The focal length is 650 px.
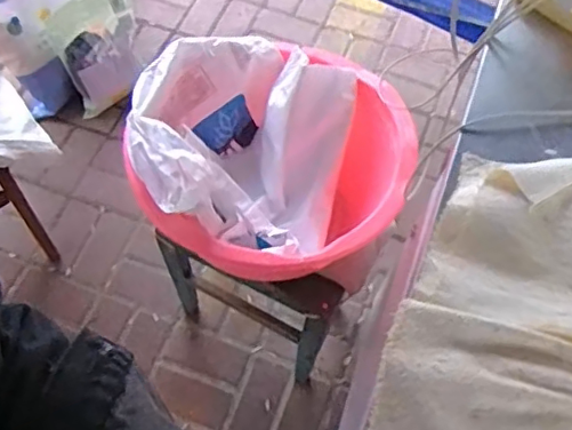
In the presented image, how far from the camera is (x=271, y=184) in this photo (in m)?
1.043

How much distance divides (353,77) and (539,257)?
52.4cm

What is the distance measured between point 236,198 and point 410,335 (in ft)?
1.427

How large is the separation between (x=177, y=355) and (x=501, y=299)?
3.360 ft

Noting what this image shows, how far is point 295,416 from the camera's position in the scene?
4.506 ft

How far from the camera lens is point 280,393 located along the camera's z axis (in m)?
1.393

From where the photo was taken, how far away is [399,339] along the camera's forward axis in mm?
548

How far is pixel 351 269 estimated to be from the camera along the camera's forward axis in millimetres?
1044

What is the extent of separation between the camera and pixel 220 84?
104.4 cm

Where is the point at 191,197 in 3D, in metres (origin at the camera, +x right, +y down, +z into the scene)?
(-0.122, -0.023, 0.831)

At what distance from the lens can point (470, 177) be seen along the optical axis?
26.46 inches

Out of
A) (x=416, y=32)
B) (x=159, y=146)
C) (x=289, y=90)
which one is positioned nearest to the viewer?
(x=159, y=146)

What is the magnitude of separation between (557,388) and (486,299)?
9.7cm

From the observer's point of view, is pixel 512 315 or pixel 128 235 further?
pixel 128 235

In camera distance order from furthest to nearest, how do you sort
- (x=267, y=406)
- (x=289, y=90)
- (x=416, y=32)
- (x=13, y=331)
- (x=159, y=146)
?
(x=416, y=32), (x=267, y=406), (x=289, y=90), (x=159, y=146), (x=13, y=331)

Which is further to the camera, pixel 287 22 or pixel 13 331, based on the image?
pixel 287 22

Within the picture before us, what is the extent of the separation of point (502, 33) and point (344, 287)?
0.480m

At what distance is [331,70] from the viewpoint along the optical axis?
100.6cm

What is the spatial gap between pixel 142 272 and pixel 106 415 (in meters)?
1.225

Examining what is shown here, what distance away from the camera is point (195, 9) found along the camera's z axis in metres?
1.953

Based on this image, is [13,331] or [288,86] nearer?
[13,331]

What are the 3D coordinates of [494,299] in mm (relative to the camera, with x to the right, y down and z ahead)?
(185, 74, 578)

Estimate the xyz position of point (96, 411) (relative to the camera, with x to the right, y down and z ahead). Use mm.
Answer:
(-104, 108, 355)
